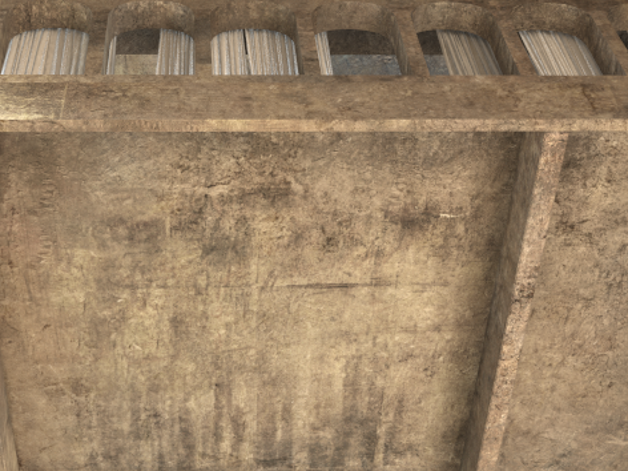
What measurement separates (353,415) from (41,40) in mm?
4608

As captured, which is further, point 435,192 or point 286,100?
point 435,192

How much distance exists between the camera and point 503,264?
1038cm

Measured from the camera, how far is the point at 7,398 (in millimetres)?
11025

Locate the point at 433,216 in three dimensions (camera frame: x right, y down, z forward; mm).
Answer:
(1028, -159, 10205)

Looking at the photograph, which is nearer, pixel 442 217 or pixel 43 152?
pixel 43 152

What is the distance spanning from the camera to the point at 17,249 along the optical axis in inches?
396

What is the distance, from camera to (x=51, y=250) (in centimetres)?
1008

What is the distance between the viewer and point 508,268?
10.2 metres

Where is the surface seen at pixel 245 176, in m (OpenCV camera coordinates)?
(-0.57, -0.49, 9.82)

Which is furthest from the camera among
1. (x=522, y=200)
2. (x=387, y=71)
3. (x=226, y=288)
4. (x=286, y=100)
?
(x=387, y=71)

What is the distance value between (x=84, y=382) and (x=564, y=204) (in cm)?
471

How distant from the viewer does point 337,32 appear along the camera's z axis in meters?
11.4

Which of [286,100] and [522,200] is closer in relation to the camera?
[286,100]

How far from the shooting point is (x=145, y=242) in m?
10.1

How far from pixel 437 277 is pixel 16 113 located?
401 centimetres

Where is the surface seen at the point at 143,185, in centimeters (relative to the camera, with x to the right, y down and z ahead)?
(-143, -41, 979)

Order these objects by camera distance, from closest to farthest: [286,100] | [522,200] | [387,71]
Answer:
[286,100] → [522,200] → [387,71]

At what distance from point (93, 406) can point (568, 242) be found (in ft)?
15.5

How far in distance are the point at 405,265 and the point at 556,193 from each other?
57.0 inches

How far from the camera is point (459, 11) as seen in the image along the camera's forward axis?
35.4 ft

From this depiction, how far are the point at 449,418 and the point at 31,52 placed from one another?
5.30m

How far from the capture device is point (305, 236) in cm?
1022
